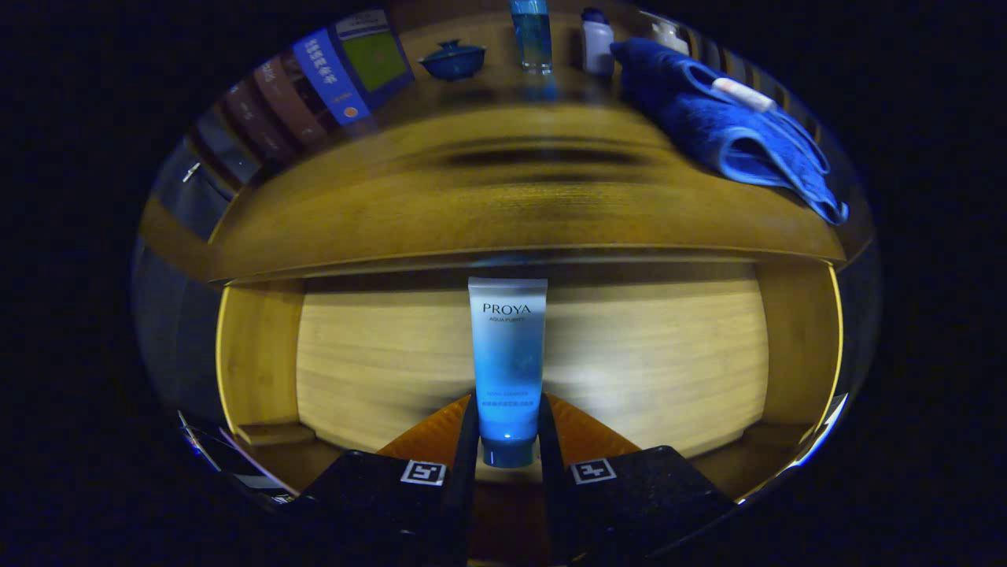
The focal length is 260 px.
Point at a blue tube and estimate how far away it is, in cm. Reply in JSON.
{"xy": [505, 300], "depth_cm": 10.6}
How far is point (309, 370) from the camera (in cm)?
18.2
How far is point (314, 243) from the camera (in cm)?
9.4
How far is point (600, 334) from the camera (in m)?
0.174
